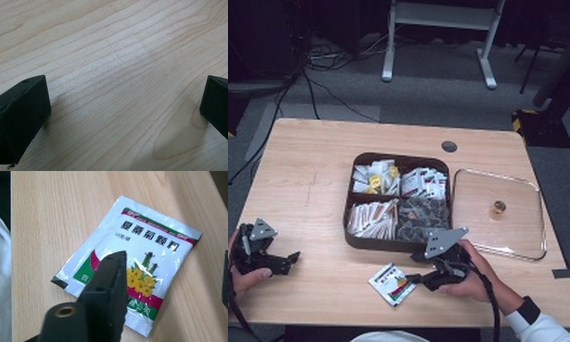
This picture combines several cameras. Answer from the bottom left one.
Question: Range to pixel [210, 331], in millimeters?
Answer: 129 mm.

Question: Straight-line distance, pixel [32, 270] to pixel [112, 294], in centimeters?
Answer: 11.6 cm or so.

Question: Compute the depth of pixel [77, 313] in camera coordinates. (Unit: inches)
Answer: Maybe 2.6 in.

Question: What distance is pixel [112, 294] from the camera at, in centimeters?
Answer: Pixel [112, 294] sits about 7.0 cm away.

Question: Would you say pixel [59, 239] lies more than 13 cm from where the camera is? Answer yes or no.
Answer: yes

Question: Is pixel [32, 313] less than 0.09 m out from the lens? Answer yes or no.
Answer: no

